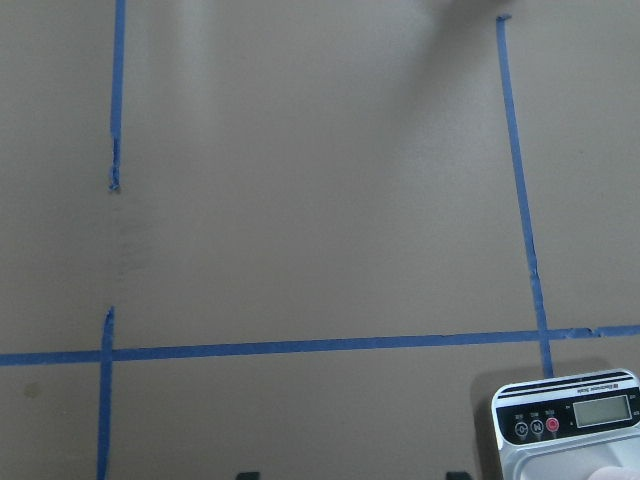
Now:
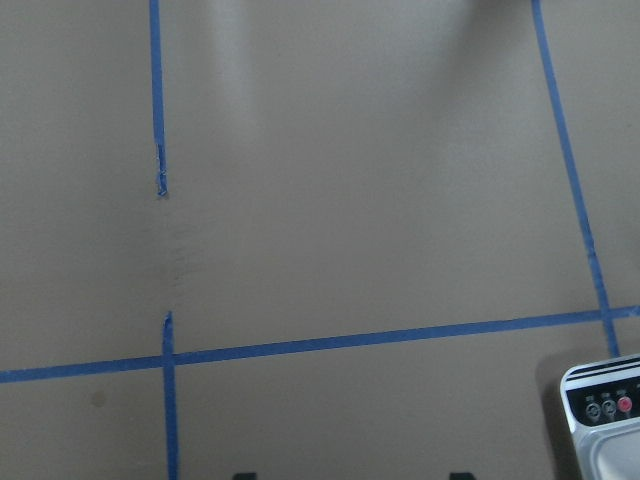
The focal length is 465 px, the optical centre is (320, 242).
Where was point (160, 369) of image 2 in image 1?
[98, 364]
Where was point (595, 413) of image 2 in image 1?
[523, 431]
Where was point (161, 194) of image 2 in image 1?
[112, 188]
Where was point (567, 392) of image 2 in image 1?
[497, 409]
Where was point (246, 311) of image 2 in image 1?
[189, 311]
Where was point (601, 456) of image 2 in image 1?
[524, 474]
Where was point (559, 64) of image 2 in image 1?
[519, 87]
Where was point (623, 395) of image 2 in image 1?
[551, 415]
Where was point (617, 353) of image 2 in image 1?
[551, 374]
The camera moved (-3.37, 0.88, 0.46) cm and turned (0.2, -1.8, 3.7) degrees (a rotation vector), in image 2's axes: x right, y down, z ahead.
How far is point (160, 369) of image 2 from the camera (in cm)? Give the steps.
Match in image 1: (98, 364)
Lens distortion: small
Corrected for the turn = (98, 364) rotated by (-0.2, 1.8, -3.7) degrees = (124, 377)
Parallax in x = 124 - 160 = -36 px
Pixels from centre = 124 - 320 = -196 px
Depth = (focal length · move right - pixels from centre · move ahead) / parallax = (465 · (-3.37) - (-196) · 0.46) / (-36) = (-1567.05 - (-90.16)) / (-36) = -1476.89 / (-36) = 41.0 cm
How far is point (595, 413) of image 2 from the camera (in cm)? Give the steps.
Match in image 1: (523, 431)
Lens distortion: small
Corrected for the turn = (523, 431) rotated by (-0.2, 1.8, -3.7) degrees = (553, 422)
Parallax in x = 553 - 595 = -42 px
Pixels from centre = 553 - 320 = 233 px
Depth = (focal length · move right - pixels from centre · move ahead) / parallax = (465 · (-3.37) - 233 · 0.46) / (-42) = (-1567.05 - 107.18) / (-42) = -1674.23 / (-42) = 39.9 cm
